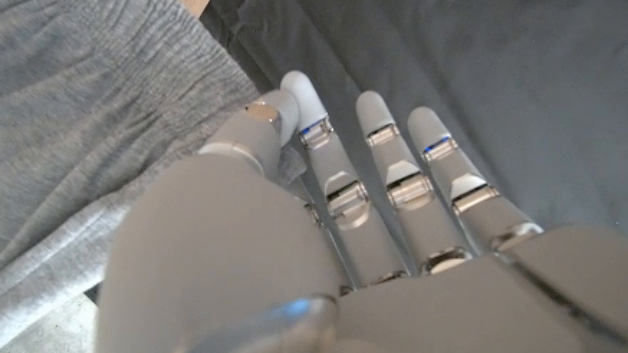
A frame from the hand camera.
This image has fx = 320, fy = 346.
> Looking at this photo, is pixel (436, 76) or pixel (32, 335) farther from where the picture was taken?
pixel (32, 335)
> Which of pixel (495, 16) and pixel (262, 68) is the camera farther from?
pixel (262, 68)
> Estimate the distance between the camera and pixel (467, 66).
about 47.2 cm
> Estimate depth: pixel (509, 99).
about 47.2 cm
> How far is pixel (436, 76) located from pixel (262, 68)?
about 27.0 cm
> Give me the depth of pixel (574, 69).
about 44.6 cm
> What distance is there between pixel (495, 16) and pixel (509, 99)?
about 10.3 cm
